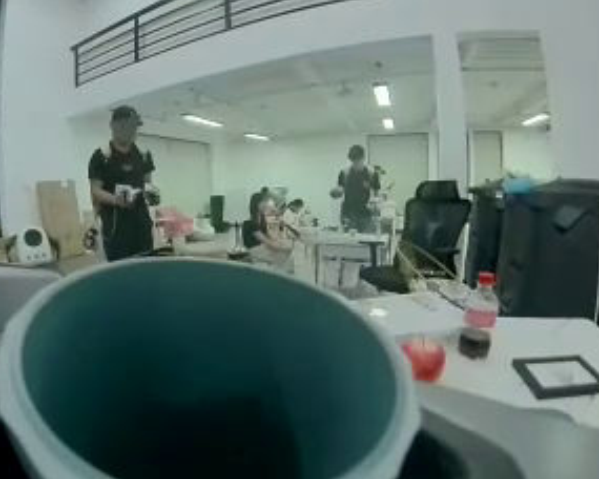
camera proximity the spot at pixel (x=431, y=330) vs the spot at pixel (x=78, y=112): the spot at pixel (x=431, y=330)
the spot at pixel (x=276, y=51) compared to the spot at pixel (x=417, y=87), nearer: the spot at pixel (x=276, y=51)
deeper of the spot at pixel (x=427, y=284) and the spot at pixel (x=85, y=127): the spot at pixel (x=85, y=127)
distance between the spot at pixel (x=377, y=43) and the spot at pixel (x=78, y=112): 4.40 m
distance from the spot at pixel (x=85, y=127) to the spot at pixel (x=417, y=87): 5.36 m
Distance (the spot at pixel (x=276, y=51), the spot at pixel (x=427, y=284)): 2.62 m
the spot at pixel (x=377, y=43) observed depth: 2.73 m
